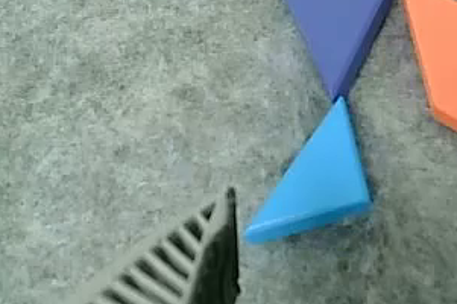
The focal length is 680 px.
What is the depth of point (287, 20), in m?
0.220
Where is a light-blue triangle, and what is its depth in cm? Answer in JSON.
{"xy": [316, 178], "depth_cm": 18.1}
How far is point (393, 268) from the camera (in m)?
0.176
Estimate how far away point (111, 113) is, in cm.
21.4
